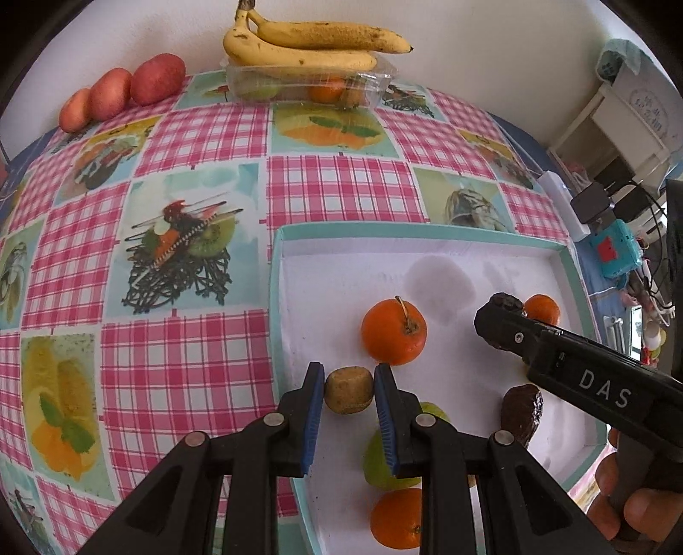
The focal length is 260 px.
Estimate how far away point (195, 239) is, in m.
0.15
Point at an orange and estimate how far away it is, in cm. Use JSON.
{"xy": [393, 331], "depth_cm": 12.7}
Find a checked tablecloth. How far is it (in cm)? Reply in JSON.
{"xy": [179, 239], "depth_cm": 14.8}
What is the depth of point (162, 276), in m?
0.14
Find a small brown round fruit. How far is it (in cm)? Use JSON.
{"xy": [348, 390], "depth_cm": 11.3}
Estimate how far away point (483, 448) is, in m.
0.06
